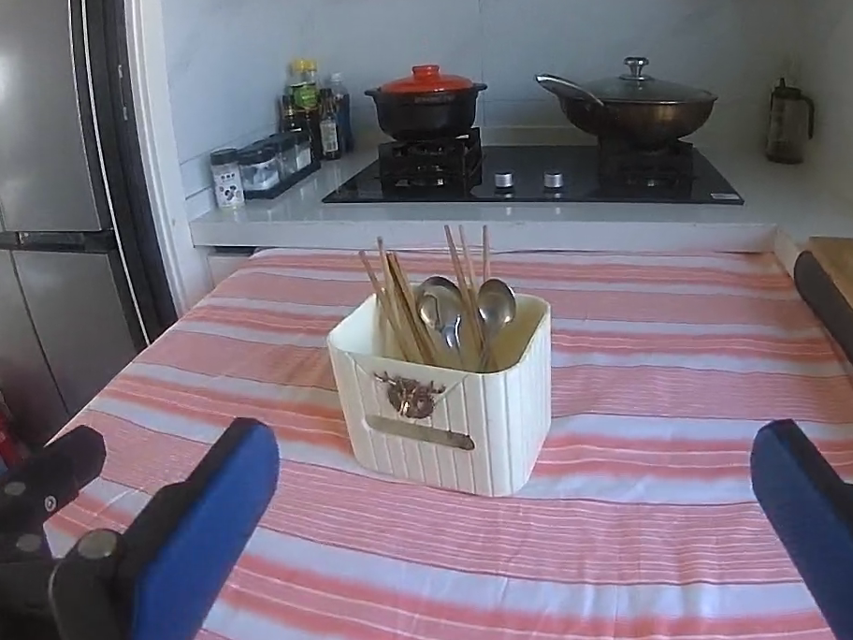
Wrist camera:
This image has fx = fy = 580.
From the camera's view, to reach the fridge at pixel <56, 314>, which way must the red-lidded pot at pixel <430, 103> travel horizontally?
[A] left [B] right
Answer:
[A] left
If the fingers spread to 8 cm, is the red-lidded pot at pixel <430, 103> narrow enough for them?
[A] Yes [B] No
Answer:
[B] No
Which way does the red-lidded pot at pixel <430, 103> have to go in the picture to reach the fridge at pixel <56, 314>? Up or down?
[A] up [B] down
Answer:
[B] down
